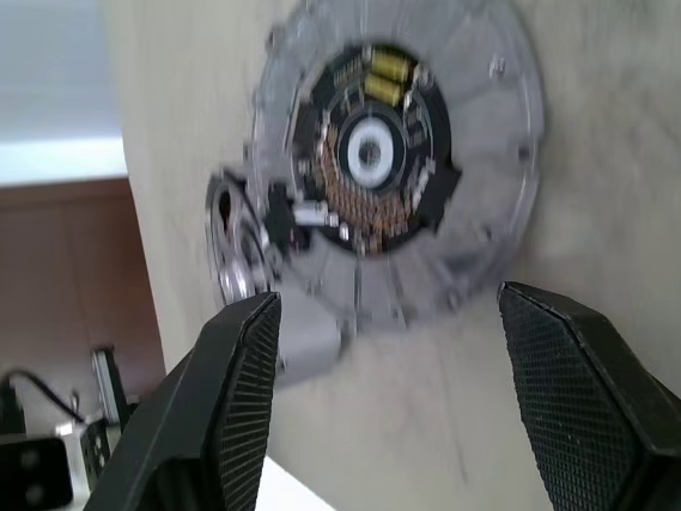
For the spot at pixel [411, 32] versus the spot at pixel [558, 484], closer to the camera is the spot at pixel [558, 484].
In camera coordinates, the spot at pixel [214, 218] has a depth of 23 cm.
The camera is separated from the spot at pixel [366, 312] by 15 cm.
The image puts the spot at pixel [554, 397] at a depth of 8 cm.
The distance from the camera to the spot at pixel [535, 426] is 8 cm.
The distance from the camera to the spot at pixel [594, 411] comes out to 7 cm.
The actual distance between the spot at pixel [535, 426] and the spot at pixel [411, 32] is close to 9 cm.
